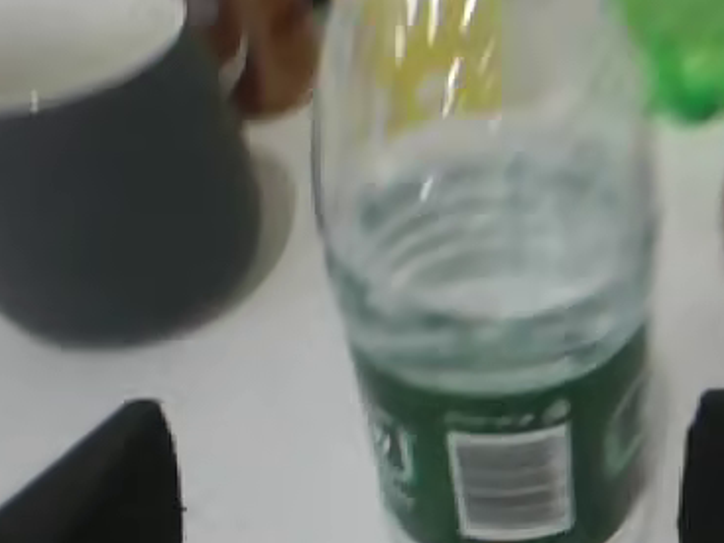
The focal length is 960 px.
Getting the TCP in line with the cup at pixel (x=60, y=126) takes 8.6 cm left and 1.0 cm up.
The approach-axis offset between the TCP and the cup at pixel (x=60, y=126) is 12.6 cm.
